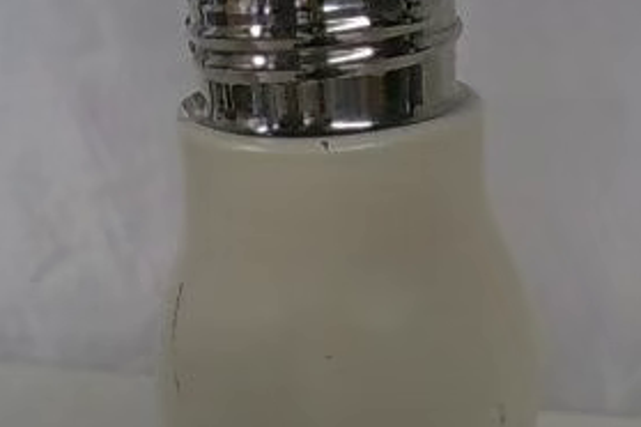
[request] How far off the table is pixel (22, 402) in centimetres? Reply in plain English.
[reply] Relative to the table, the height of pixel (22, 402) is 0.0 cm.
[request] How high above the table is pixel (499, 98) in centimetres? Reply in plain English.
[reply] Pixel (499, 98) is 13.6 cm above the table.
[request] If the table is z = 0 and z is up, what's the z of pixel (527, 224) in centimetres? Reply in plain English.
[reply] Measured up from the table, pixel (527, 224) is at 7.2 cm.
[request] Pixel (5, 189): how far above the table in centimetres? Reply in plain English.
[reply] Measured up from the table, pixel (5, 189) is at 8.2 cm.
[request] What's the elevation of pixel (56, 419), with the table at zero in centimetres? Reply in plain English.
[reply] Relative to the table, the height of pixel (56, 419) is 0.0 cm.
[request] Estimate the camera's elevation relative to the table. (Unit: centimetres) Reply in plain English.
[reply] The lens's height over the table is 23.9 cm.
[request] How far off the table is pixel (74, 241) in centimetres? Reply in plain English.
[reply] Pixel (74, 241) is 5.0 cm above the table.
